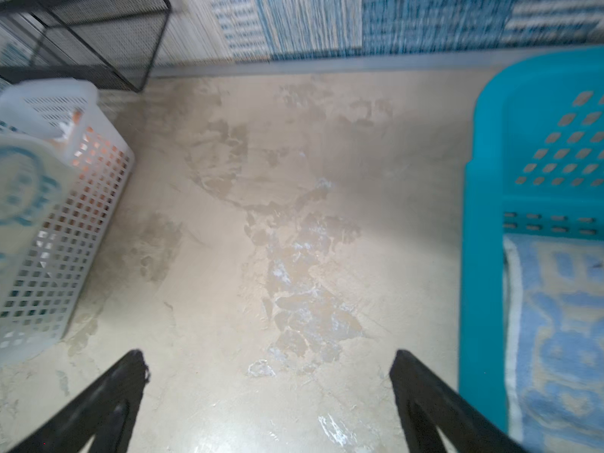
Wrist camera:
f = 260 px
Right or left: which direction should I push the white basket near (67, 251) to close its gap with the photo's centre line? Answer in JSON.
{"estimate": "right"}
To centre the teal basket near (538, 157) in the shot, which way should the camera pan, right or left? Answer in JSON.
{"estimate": "right"}
